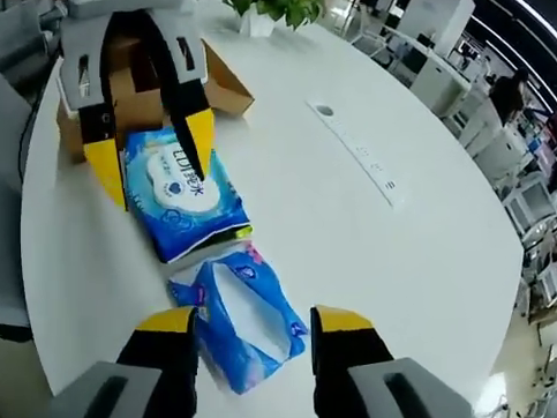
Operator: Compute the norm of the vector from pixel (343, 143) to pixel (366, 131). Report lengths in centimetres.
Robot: It comes to 10.1 centimetres.
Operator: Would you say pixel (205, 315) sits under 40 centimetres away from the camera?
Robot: yes
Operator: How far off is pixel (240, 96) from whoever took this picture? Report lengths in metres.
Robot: Somewhere near 0.348 metres.
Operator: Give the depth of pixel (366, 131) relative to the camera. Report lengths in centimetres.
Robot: Estimated at 50.0 centimetres.
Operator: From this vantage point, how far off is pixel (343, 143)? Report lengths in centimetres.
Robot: Estimated at 44.7 centimetres.
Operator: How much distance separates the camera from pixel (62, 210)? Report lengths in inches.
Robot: Estimated at 9.1 inches.
